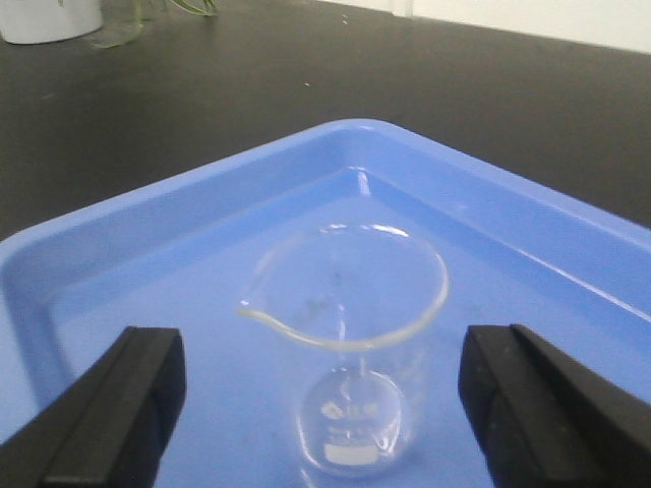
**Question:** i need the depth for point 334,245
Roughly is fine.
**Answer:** About 0.21 m

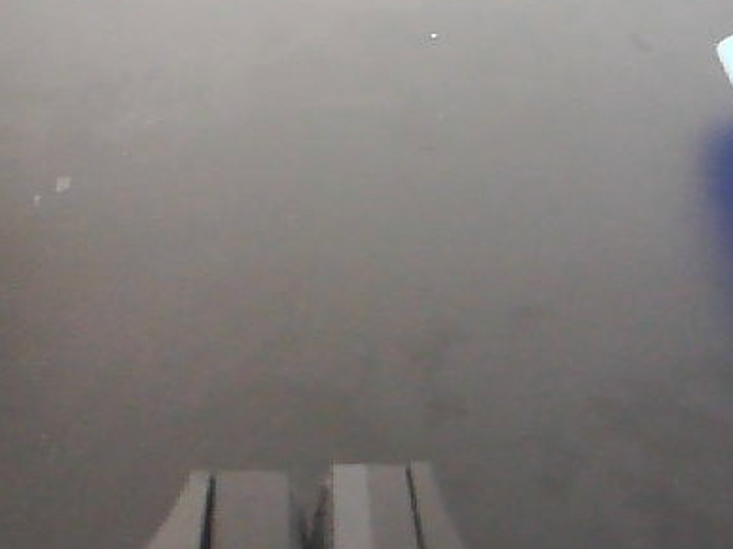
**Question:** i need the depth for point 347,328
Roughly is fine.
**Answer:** About 0.35 m

